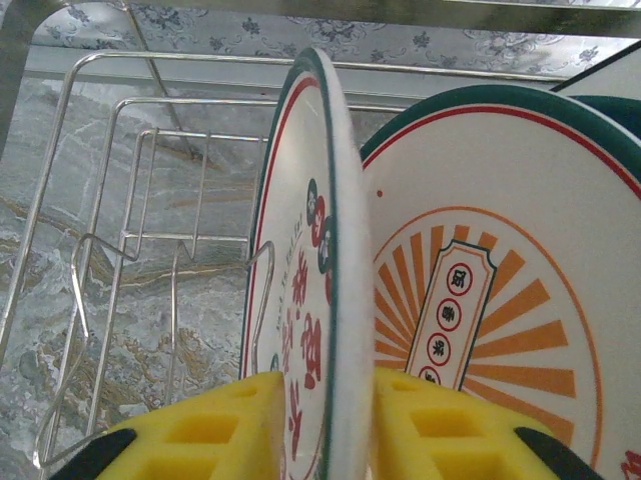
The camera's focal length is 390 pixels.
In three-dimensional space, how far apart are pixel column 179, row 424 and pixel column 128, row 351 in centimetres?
18.1 centimeters.
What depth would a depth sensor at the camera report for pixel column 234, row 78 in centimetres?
26.8 centimeters.
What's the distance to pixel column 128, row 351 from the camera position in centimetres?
22.3 centimeters.
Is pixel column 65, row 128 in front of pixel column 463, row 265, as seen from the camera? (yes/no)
No.
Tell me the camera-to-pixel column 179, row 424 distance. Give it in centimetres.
6.7 centimeters.
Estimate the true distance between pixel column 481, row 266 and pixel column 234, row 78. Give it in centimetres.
21.7 centimeters.
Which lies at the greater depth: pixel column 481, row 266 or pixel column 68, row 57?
Pixel column 68, row 57.
